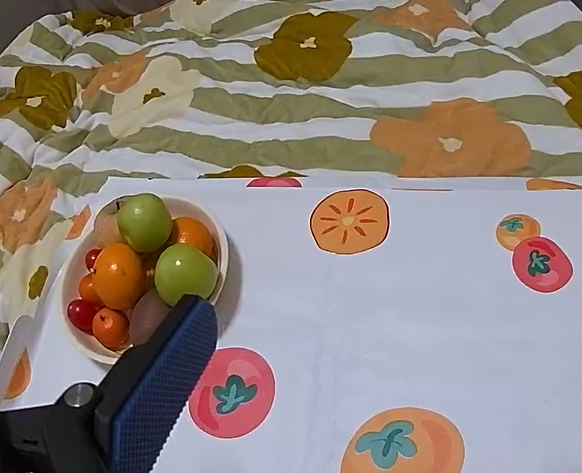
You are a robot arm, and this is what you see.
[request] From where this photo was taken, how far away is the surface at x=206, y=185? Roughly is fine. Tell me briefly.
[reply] Maybe 539 mm.
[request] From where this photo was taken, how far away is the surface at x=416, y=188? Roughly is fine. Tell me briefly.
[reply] Maybe 463 mm.
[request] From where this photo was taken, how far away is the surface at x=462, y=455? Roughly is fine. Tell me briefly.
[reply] Maybe 288 mm.
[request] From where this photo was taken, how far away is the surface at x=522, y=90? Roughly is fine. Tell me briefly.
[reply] Maybe 728 mm.
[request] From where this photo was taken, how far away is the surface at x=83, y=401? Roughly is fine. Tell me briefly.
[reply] Maybe 80 mm.
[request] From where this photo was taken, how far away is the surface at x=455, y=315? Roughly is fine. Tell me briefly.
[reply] Maybe 360 mm.
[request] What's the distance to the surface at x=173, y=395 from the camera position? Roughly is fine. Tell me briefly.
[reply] About 97 mm from the camera.
